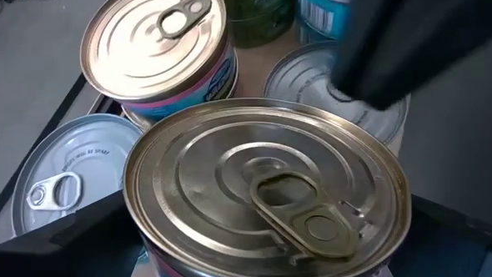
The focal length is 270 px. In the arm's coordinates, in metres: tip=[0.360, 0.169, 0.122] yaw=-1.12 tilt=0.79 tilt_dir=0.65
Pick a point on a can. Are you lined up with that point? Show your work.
Can: at (268, 208)
Going straight down, the gripper lands at: (258, 190)
Error right in the image ≈ 0.006 m
Error up in the image ≈ -0.014 m
Image right, in the arm's axes = (cos(yaw), sin(yaw)) = (cos(-1.12), sin(-1.12)) = (0.436, -0.900)
Image up, in the arm's axes = (-sin(yaw), cos(yaw)) = (0.900, 0.436)
Move = error right · image right + error up · image up = 0.006 · (0.436, -0.900) + (-0.014) · (0.900, 0.436) = (-0.010, -0.012) m
Target = tip + move = (0.360, 0.169) + (-0.010, -0.012) = (0.350, 0.157) m
Distance to move = √((-0.010)² + (-0.012)²) = 0.016 m
Lined up (within 0.02 m)? 0.016 < 0.02, so yes
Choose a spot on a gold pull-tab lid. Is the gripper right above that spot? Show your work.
Gold pull-tab lid: at (308, 219)
Going straight down, the gripper lands at: (258, 190)
Error right in the image ≈ 0.016 m
Error up in the image ≈ -0.017 m
Image right, in the arm's axes = (cos(yaw), sin(yaw)) = (cos(-1.12), sin(-1.12)) = (0.436, -0.900)
Image up, in the arm's axes = (-sin(yaw), cos(yaw)) = (0.900, 0.436)
Move = error right · image right + error up · image up = 0.016 · (0.436, -0.900) + (-0.017) · (0.900, 0.436) = (-0.008, -0.022) m
Target = tip + move = (0.360, 0.169) + (-0.008, -0.022) = (0.352, 0.147) m
Distance to move = √((-0.008)² + (-0.022)²) = 0.023 m
Lined up (within 0.02 m)? 0.023 ≥ 0.02, so no
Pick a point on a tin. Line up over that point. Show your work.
Tin: at (378, 122)
Going straight down, the gripper lands at: (258, 190)
Error right in the image ≈ 0.076 m
Error up in the image ≈ 0.060 m
Image right, in the arm's axes = (cos(yaw), sin(yaw)) = (cos(-1.12), sin(-1.12)) = (0.436, -0.900)
Image up, in the arm's axes = (-sin(yaw), cos(yaw)) = (0.900, 0.436)
Move = error right · image right + error up · image up = 0.076 · (0.436, -0.900) + 0.060 · (0.900, 0.436) = (0.087, -0.042) m
Target = tip + move = (0.360, 0.169) + (0.087, -0.042) = (0.447, 0.127) m
Distance to move = √(0.087² + (-0.042)²) = 0.097 m
Lined up before moving (within 0.02 m)? 0.097 ≥ 0.02, so no
